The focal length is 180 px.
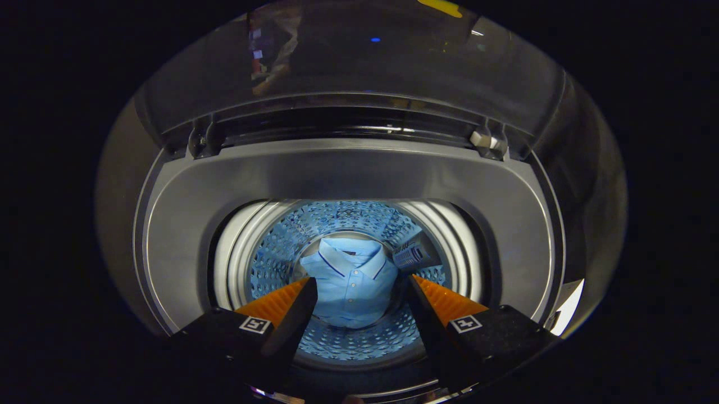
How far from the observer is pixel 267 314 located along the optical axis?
82 mm

